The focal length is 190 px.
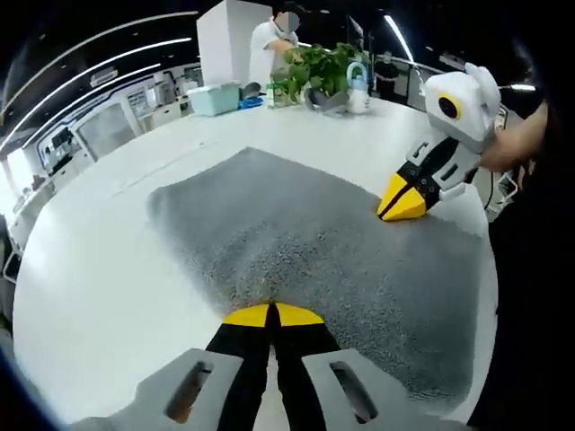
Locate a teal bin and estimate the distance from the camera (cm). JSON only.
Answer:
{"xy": [216, 97], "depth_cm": 61.4}

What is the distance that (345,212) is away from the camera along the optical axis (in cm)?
17.9

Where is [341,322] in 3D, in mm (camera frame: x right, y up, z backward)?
(39, -66, -102)

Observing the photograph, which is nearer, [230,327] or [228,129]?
[230,327]

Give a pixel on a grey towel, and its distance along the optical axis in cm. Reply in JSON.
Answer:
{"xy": [296, 233], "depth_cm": 15.8}

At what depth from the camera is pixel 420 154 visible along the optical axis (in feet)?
0.51

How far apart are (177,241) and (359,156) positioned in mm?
302

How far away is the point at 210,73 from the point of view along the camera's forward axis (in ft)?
8.55

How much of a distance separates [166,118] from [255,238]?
8.536ft

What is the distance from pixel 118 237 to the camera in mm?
183

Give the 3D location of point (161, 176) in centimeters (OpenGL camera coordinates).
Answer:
(-21.5, 7.6, -29.4)

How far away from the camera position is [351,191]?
0.20 meters

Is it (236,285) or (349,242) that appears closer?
(236,285)

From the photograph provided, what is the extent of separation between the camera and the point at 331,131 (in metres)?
0.40

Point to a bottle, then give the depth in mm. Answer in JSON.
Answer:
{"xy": [358, 88], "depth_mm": 527}

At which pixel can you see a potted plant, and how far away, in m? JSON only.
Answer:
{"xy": [320, 66], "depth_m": 0.505}

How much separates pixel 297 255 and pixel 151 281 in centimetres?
13.5

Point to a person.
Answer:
(274, 41)

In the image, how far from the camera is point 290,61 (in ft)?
1.87

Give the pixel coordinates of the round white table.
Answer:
[98,279]

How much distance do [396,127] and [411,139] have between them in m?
0.11

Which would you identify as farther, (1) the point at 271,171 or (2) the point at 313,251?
(1) the point at 271,171

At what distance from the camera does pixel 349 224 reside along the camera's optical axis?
0.546 ft
